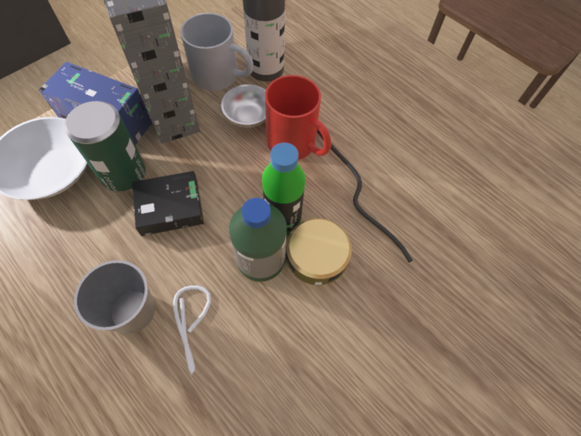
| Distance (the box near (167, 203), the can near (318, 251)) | 22 cm |
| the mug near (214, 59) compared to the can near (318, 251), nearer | the can |
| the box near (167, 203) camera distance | 56 cm |
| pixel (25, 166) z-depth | 61 cm |
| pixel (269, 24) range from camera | 61 cm |
